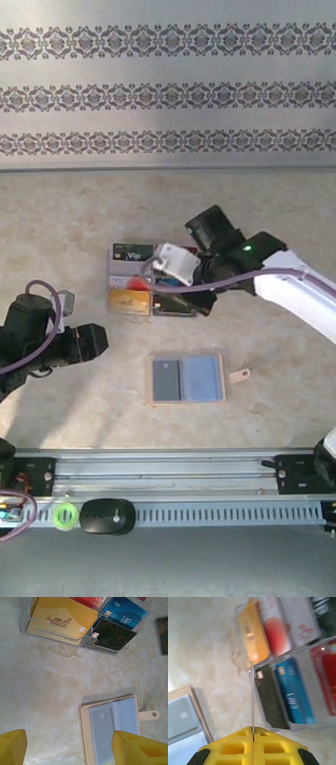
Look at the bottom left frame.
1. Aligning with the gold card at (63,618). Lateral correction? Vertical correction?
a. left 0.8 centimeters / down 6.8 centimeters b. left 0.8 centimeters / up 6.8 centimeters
b
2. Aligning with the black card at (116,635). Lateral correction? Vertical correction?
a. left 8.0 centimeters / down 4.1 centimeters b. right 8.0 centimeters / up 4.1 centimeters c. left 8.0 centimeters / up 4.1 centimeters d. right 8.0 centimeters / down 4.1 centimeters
b
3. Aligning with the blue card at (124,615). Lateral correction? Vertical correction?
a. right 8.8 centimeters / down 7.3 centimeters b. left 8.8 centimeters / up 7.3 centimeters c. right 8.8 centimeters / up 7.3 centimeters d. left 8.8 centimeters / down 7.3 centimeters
c
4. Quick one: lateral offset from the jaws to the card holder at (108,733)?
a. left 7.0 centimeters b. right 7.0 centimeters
b
